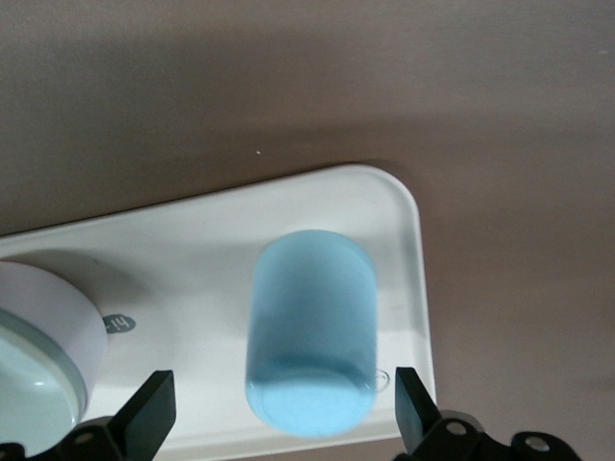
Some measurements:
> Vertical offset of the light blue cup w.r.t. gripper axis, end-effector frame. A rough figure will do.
1 inch up
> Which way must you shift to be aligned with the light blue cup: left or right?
right
